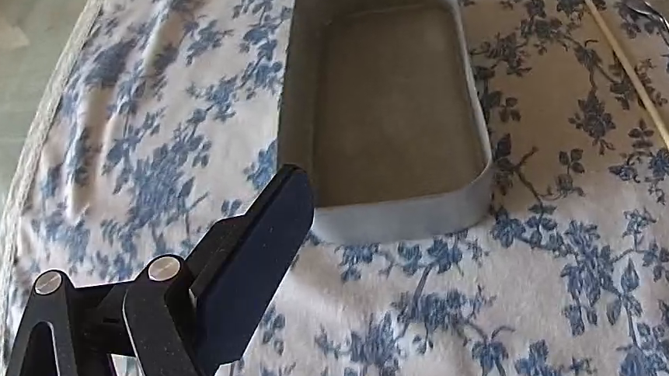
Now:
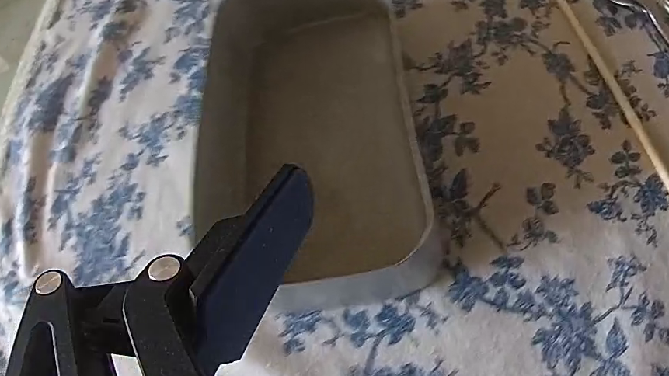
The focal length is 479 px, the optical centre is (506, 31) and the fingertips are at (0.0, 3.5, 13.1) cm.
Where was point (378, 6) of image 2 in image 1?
out of view
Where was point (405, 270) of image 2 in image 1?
[460, 207]
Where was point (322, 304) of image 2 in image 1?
[379, 239]
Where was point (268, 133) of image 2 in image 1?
[332, 98]
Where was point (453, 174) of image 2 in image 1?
[498, 137]
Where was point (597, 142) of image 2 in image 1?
[618, 120]
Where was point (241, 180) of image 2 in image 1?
[310, 134]
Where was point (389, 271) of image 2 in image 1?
[445, 205]
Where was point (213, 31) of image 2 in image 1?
[285, 9]
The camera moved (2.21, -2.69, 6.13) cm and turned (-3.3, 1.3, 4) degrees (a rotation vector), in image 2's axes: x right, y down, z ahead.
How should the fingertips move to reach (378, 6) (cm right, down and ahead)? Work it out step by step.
Same point in image 1: out of view, so can't triangulate
Depth ≈ 33.3 cm
Right of the camera ≈ -9.2 cm
Down from the camera ≈ -1.8 cm
Offset = (right, down, depth) - fingertips = (-9.2, -1.8, 33.3) - (0.0, 3.5, 13.1) = (-9.2, -5.3, 20.2) cm
Between the fingers? no
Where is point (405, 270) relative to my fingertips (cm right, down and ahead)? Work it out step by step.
Same point in image 1: (460, 207)
Lens distortion: too large to triangulate
Depth ≈ 18.3 cm
Right of the camera ≈ -4.3 cm
Down from the camera ≈ 10.2 cm
Offset = (right, down, depth) - fingertips = (-4.3, 10.2, 18.3) - (0.0, 3.5, 13.1) = (-4.3, 6.7, 5.2) cm
Between the fingers? no
